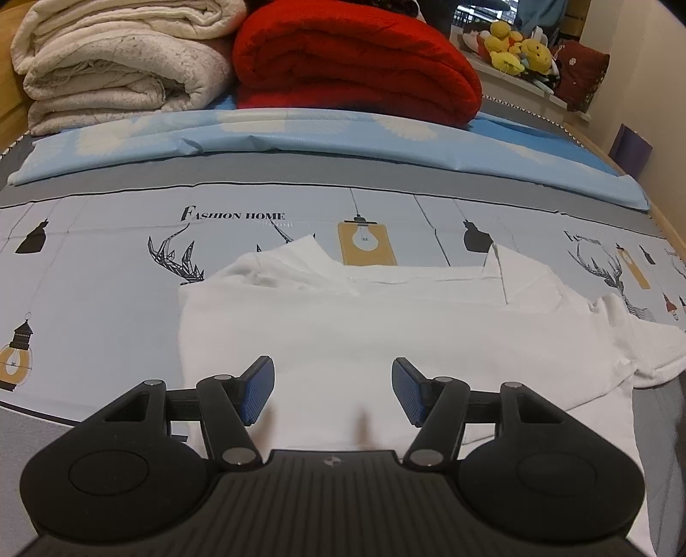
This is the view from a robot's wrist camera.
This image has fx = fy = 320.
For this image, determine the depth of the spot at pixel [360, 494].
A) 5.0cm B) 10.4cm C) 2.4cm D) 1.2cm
A)

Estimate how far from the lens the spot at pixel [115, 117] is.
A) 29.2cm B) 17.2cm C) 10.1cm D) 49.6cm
D)

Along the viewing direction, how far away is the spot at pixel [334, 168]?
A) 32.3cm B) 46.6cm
B)

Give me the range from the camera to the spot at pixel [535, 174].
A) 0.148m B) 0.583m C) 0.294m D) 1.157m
B)

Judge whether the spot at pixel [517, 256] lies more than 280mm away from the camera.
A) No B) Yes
B)

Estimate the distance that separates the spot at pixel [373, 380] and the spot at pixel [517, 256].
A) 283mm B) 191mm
A)

